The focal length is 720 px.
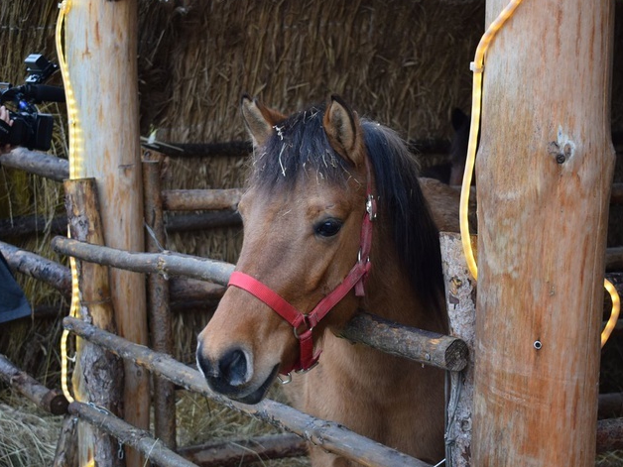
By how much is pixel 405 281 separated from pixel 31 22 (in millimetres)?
3186

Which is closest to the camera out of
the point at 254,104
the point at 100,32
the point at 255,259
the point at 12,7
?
the point at 255,259

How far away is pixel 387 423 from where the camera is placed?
2.48 m

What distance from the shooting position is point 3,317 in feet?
9.27

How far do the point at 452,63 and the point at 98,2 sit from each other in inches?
145

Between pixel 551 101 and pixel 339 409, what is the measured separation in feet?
4.93

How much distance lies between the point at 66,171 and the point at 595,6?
2.63 m

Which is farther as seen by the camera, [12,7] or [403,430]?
[12,7]

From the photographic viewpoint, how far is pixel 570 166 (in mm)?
1421

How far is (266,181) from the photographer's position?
2054mm

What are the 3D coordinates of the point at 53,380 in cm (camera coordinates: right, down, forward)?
(-179, 102, 499)

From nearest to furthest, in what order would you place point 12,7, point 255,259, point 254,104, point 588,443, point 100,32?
point 588,443 < point 255,259 < point 254,104 < point 100,32 < point 12,7

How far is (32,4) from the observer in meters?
4.36

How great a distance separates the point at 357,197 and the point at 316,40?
11.3ft

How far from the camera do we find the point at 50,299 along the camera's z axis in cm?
488

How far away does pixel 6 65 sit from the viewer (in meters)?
4.44

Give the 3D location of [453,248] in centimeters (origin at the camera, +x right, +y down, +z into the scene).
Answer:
(34, 4, 174)

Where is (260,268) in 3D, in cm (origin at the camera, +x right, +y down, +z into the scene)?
(-13, 9, 190)

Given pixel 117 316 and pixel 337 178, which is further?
pixel 117 316

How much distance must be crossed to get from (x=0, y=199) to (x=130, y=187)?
1909 mm

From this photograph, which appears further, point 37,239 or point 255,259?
point 37,239

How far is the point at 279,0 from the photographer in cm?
504

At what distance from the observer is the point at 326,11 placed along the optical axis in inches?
208
